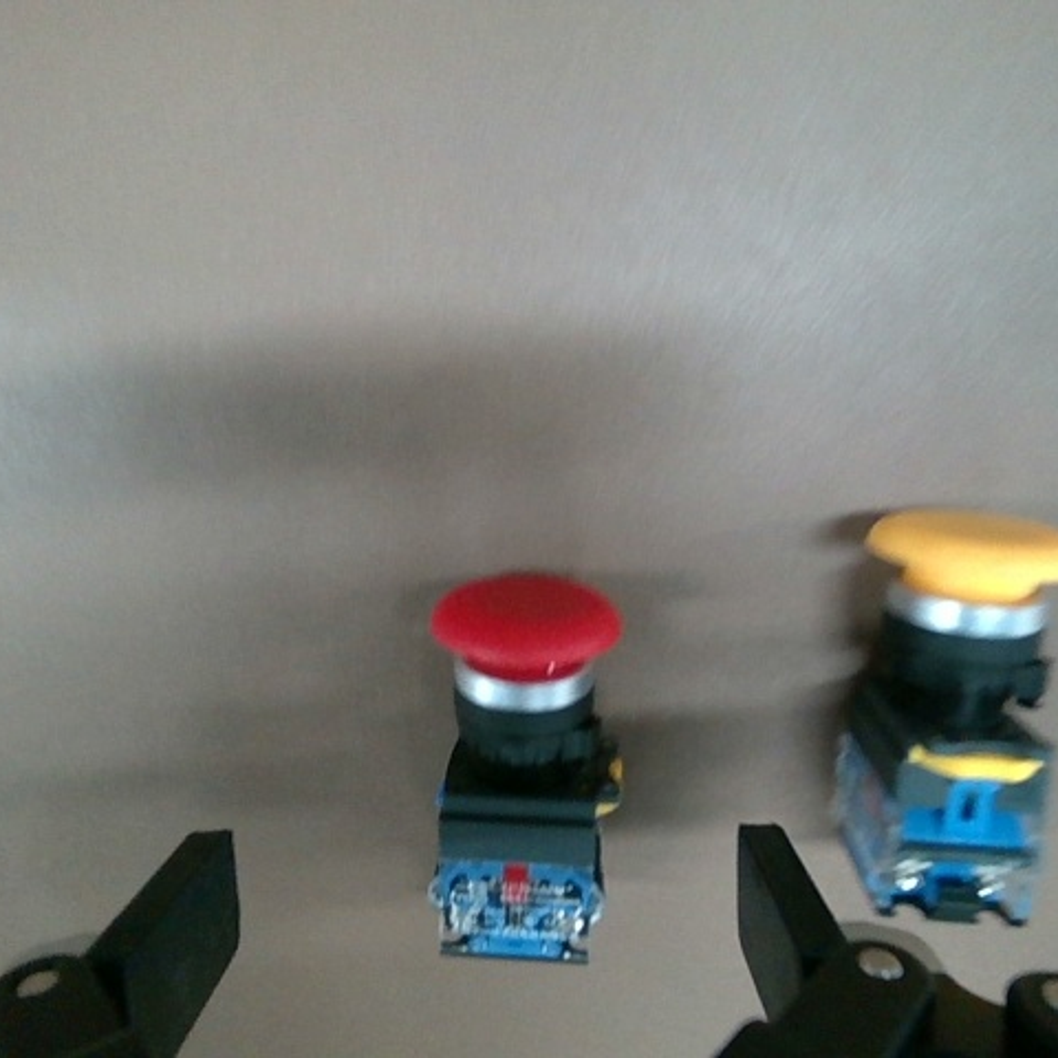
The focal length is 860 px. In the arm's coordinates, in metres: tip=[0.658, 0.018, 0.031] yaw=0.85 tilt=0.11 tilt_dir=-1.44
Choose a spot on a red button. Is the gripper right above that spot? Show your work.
Red button: pixel (523, 761)
Going straight down, the gripper lands at: (492, 816)
Gap right in the picture ≈ 0.007 m
Gap up in the picture ≈ 0.012 m
Picture right, in the arm's axes = (cos(yaw), sin(yaw)) = (cos(0.85), sin(0.85)) = (0.660, 0.751)
Picture up, in the arm's axes = (-sin(yaw), cos(yaw)) = (-0.751, 0.660)
Move = gap right × picture right + gap up × picture up = 0.007 × (0.660, 0.751) + 0.012 × (-0.751, 0.660) = (-0.004, 0.013) m
Target = tip + move = (0.658, 0.018) + (-0.004, 0.013) = (0.654, 0.031) m
Length of the move = √((-0.004)² + 0.013²) = 0.014 m
Lined up (within 0.02 m)? 0.014 < 0.02, so yes
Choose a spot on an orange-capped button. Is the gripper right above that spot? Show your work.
Orange-capped button: pixel (955, 706)
Going straight down, the gripper lands at: (492, 816)
Gap right in the picture ≈ 0.090 m
Gap up in the picture ≈ 0.025 m
Picture right, in the arm's axes = (cos(yaw), sin(yaw)) = (cos(0.85), sin(0.85)) = (0.660, 0.751)
Picture up, in the arm's axes = (-sin(yaw), cos(yaw)) = (-0.751, 0.660)
Move = gap right × picture right + gap up × picture up = 0.090 × (0.660, 0.751) + 0.025 × (-0.751, 0.660) = (0.041, 0.084) m
Target = tip + move = (0.658, 0.018) + (0.041, 0.084) = (0.699, 0.102) m
Length of the move = √(0.041² + 0.084²) = 0.093 m
Lined up (within 0.02 m)? 0.093 ≥ 0.02, so no
